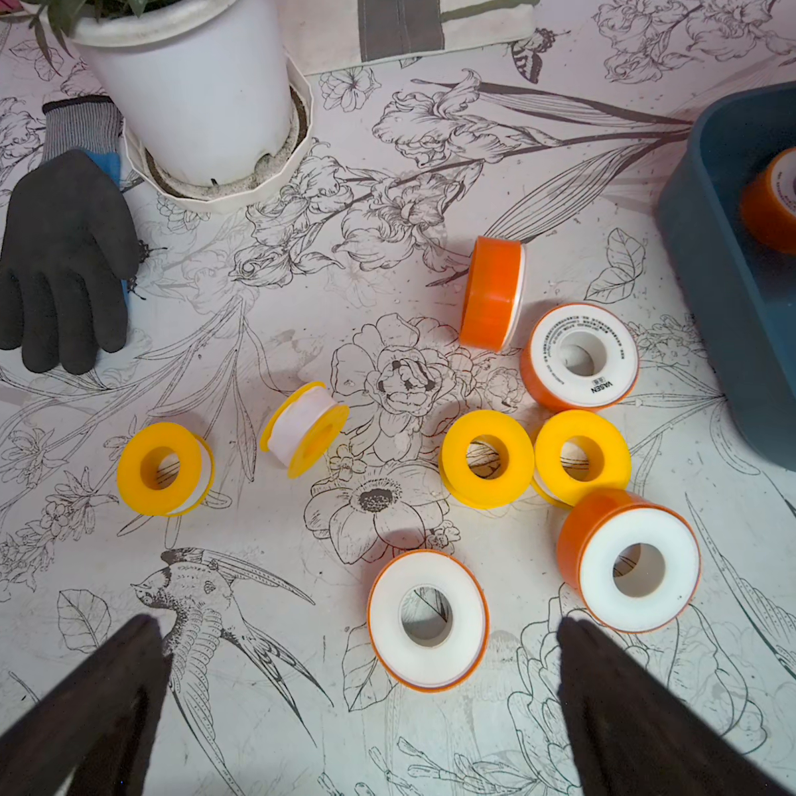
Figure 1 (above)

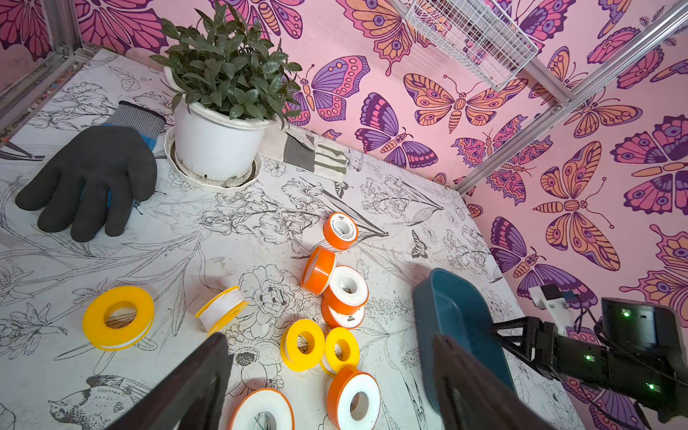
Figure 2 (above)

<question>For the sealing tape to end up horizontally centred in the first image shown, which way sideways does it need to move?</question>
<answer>right</answer>
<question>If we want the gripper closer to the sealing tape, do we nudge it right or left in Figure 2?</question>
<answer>left</answer>
